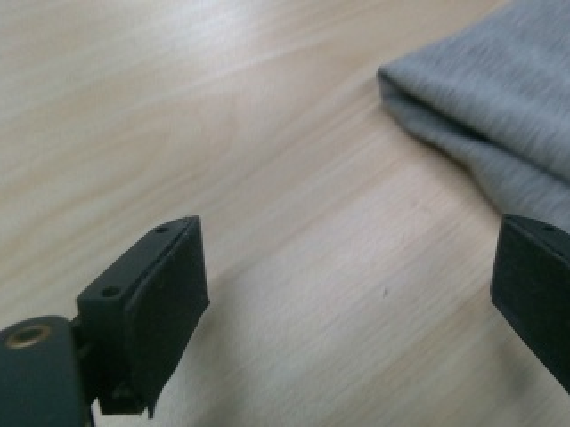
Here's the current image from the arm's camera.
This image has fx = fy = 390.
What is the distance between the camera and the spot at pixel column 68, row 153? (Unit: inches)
Approx. 5.6 inches
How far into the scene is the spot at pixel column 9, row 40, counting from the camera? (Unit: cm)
Approx. 17.4 centimetres
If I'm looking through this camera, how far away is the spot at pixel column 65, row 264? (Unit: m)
Approx. 0.123 metres
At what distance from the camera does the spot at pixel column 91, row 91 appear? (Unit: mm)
Approx. 157 millimetres
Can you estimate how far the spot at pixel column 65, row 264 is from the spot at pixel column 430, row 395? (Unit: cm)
Approx. 11.3 centimetres
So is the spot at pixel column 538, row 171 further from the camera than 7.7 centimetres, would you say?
Yes
